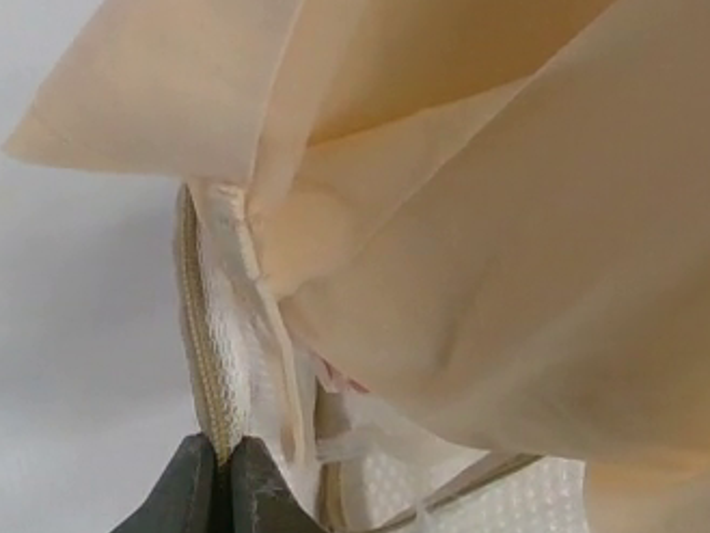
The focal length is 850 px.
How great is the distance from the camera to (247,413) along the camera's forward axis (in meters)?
0.14

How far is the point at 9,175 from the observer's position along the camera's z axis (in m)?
0.33

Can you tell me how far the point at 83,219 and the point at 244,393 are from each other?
224 mm

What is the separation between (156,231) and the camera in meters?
0.35

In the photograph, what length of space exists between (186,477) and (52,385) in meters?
0.22

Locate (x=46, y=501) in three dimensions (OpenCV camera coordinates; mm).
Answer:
(-114, 87, 296)

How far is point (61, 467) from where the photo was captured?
30.3cm

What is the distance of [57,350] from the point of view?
31.6 centimetres

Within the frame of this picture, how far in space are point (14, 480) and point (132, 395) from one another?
5.5 cm

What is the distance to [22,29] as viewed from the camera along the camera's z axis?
356 millimetres

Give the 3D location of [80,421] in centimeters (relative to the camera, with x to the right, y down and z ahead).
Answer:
(-10.5, 5.9, 31.1)

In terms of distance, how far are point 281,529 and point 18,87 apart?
30.1 cm

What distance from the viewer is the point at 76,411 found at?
1.022ft

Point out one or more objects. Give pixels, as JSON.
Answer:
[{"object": "peach fabric", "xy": [575, 147]}]

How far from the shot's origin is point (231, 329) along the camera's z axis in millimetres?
139
